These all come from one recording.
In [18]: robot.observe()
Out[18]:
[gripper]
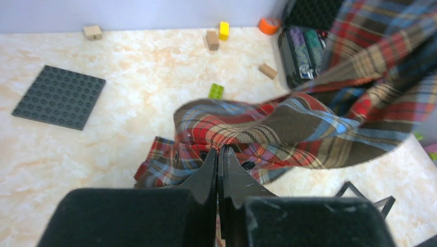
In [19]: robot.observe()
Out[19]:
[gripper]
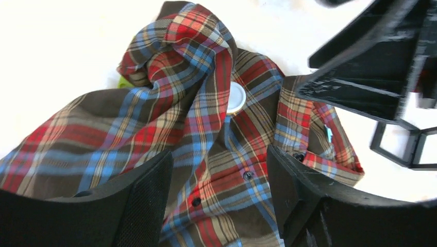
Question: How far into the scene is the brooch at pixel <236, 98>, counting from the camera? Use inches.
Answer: The depth is 10.1 in.

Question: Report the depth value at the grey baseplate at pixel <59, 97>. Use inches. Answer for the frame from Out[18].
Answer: It's 18.0 in away.

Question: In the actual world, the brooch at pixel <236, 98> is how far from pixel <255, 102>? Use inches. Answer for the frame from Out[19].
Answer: Roughly 2.1 in in a straight line.

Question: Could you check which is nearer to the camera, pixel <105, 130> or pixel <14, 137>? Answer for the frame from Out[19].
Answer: Pixel <105, 130> is in front.

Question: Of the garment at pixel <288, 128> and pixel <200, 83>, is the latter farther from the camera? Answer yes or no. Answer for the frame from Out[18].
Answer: yes

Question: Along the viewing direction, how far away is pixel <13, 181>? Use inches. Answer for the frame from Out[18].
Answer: I'd estimate 15.0 in.

